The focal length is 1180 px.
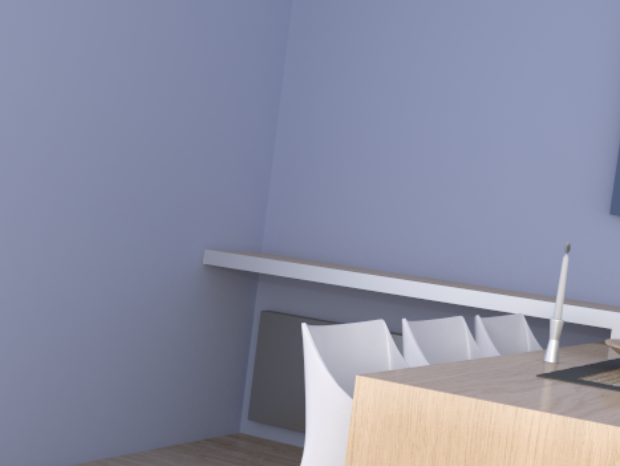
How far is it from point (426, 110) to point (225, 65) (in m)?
0.87

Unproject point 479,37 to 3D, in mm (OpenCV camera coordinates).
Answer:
(707, -808, 4935)

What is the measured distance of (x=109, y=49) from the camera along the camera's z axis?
4332mm

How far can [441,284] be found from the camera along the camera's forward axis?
14.8ft

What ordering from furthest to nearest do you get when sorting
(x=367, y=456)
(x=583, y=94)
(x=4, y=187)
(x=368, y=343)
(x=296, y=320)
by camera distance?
(x=296, y=320) → (x=583, y=94) → (x=4, y=187) → (x=368, y=343) → (x=367, y=456)

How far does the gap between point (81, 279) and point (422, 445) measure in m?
2.19

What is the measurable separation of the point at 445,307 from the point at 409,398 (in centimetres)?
251

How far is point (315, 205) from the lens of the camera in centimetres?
528

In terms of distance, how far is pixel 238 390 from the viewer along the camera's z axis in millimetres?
5368

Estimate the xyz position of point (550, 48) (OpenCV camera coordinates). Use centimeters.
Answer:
(97, -74, 478)

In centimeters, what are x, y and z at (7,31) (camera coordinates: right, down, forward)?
(-98, -65, 389)

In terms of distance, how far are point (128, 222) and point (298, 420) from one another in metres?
1.26

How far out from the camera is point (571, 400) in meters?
2.55

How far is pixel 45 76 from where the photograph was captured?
4.06m

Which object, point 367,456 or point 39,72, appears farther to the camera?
point 39,72

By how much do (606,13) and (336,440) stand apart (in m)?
2.62

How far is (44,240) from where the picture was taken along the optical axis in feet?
13.6

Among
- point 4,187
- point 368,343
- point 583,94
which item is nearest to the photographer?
point 368,343

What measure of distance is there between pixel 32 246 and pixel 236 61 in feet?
4.55

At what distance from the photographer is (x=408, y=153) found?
507cm

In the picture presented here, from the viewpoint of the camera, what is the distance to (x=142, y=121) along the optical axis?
455 centimetres

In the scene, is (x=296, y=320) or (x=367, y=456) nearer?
(x=367, y=456)

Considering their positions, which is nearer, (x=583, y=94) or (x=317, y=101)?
(x=583, y=94)
